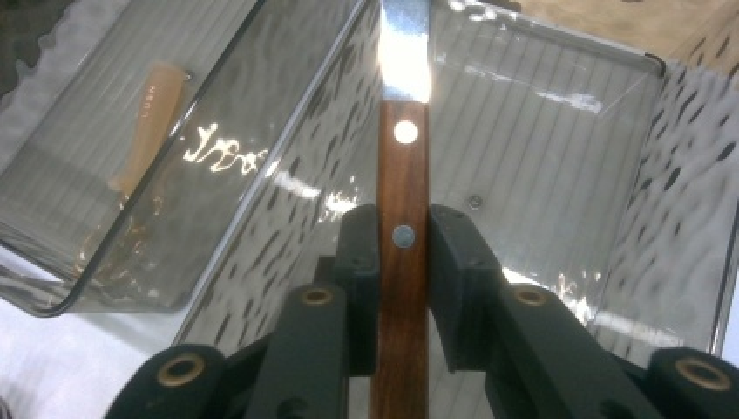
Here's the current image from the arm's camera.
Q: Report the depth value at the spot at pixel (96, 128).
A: approximately 0.235 m
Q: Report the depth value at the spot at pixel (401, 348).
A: approximately 0.086 m
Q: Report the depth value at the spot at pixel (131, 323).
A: approximately 0.202 m
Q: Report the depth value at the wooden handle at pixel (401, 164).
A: approximately 0.087 m
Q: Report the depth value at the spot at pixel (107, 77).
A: approximately 0.244 m
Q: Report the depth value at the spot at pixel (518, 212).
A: approximately 0.203 m
